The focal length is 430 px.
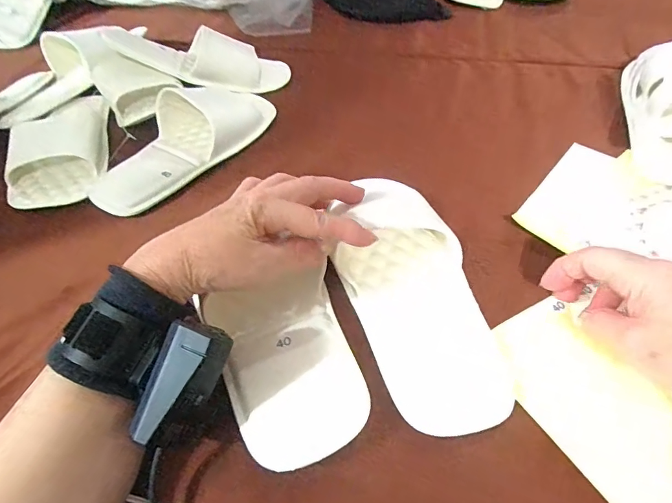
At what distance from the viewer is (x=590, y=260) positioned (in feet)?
0.910

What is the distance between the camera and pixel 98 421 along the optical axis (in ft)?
0.795

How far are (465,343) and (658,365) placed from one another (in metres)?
0.107

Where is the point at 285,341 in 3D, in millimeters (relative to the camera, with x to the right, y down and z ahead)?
(-34, 62, 294)

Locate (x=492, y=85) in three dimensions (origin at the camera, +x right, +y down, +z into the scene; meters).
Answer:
(0.205, -0.218, 0.565)

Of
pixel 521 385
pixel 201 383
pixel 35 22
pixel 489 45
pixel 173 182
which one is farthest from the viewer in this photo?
pixel 35 22

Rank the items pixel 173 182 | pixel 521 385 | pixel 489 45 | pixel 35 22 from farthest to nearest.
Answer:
pixel 35 22 → pixel 489 45 → pixel 173 182 → pixel 521 385

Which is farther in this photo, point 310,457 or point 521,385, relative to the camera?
point 521,385

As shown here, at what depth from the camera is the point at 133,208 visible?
0.407 m

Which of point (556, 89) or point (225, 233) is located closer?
point (225, 233)

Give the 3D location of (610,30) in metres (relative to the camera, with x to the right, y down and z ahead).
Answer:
(0.404, -0.325, 0.632)

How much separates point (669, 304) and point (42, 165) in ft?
1.787

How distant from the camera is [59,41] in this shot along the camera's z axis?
21.96 inches

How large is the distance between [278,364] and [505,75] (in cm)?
50.4

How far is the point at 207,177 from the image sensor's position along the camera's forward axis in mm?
452

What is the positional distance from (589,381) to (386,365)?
0.133m

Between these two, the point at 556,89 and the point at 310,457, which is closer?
the point at 310,457

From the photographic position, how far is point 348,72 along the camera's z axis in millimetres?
590

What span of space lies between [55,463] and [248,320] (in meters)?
0.133

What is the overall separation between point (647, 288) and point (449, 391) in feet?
0.418

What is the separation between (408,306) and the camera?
316 mm

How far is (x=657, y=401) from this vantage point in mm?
271

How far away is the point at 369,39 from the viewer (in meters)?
0.664
